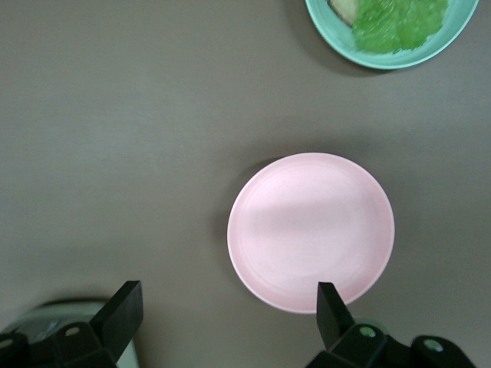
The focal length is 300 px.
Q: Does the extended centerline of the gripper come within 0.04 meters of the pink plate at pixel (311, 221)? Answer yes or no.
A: no
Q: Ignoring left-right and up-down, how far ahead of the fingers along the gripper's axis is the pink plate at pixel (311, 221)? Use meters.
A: 0.214 meters
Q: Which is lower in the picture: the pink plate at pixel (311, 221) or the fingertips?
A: the fingertips
